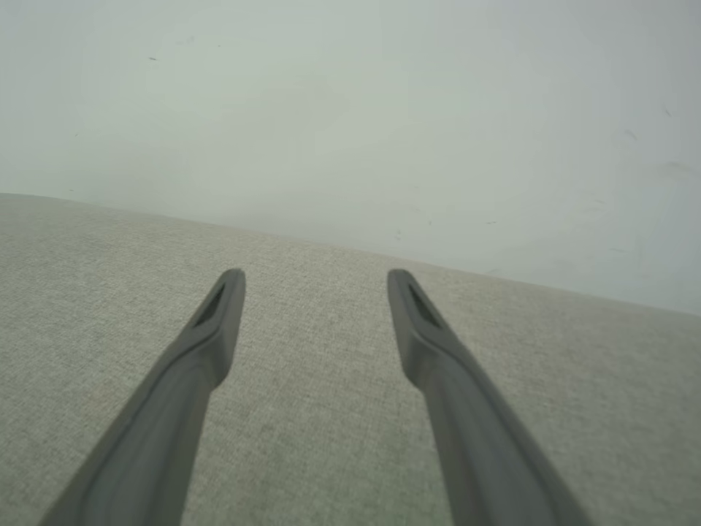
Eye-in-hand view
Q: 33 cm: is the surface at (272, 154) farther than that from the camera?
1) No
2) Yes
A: 2
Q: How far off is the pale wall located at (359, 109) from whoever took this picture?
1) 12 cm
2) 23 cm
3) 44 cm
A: 3
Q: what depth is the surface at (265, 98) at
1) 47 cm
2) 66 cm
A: 1
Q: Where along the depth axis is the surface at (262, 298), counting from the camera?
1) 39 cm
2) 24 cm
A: 2
